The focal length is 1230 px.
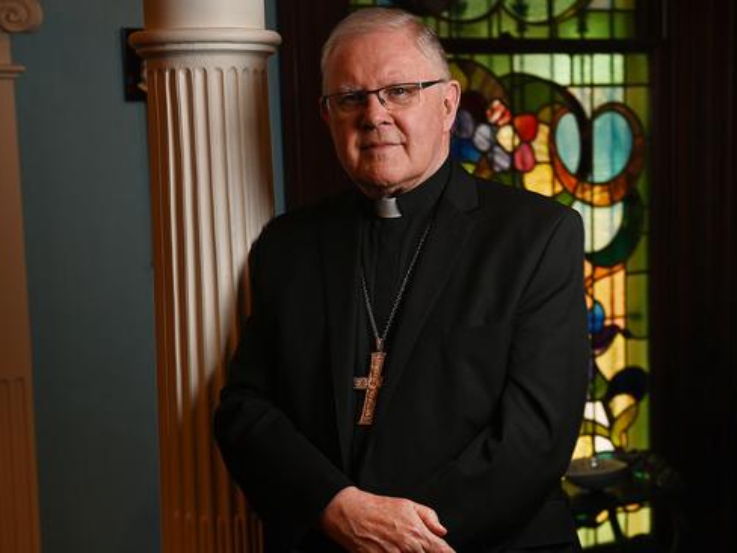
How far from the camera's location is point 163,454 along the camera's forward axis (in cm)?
252

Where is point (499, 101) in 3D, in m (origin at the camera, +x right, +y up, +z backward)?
(0.49, 0.66, -4.66)

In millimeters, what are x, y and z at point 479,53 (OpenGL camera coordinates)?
(416, 835, -4613)

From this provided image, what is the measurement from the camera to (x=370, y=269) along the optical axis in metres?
2.37

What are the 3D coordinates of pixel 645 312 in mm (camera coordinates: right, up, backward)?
(1113, -143, -4929)

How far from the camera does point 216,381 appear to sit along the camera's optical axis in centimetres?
243

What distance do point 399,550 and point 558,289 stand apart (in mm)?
531

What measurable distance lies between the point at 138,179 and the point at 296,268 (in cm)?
202

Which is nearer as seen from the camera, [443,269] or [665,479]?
[443,269]

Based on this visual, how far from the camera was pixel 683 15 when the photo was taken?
4.75 m

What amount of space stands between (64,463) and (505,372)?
253 cm

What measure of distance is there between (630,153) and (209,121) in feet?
9.27

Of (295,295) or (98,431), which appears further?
(98,431)

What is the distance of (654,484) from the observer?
14.0 feet

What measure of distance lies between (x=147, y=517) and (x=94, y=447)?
1.07 ft

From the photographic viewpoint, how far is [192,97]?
2.33 metres

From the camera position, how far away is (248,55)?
7.73ft

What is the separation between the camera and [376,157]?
2.21 meters

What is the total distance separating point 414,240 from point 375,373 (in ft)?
0.91

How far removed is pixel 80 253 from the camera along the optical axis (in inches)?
165
